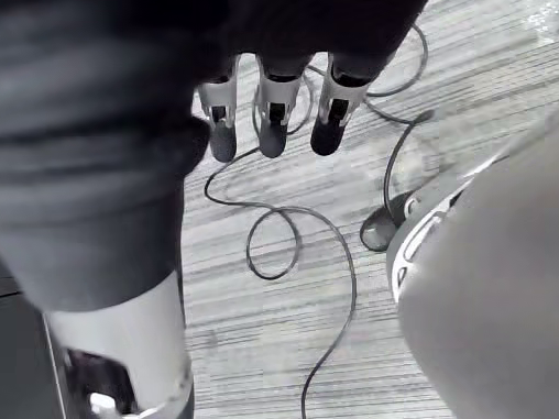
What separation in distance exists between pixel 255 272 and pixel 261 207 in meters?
0.127

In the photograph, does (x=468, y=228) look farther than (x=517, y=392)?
Yes

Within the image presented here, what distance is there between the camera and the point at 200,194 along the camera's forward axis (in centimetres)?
67.6

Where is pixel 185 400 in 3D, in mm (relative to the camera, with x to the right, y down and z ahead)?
(-24, 47, 82)

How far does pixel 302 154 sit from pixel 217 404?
531mm

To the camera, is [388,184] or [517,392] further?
[388,184]

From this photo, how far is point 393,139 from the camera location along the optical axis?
57.9 cm

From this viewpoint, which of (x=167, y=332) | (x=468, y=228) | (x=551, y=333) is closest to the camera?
(x=167, y=332)

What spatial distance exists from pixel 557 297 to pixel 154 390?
12.6cm

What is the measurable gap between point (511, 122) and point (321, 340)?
471 millimetres

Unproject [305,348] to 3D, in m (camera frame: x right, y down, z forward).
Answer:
(0.045, 0.259, 0.635)

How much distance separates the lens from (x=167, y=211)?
0.061 meters

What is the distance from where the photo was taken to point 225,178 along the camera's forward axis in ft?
2.160

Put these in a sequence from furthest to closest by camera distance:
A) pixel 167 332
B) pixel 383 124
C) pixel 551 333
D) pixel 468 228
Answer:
pixel 383 124 → pixel 468 228 → pixel 551 333 → pixel 167 332

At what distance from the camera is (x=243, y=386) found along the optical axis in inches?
26.30

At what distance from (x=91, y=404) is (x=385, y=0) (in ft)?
0.344

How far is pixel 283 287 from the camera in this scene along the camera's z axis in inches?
25.21

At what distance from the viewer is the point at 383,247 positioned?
0.593 meters

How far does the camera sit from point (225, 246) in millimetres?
666

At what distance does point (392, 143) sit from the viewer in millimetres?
580

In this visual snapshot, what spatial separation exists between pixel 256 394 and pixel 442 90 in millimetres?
640

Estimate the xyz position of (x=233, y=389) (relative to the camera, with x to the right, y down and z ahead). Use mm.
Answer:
(-94, 362, 673)

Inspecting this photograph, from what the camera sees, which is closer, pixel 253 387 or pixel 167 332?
pixel 167 332
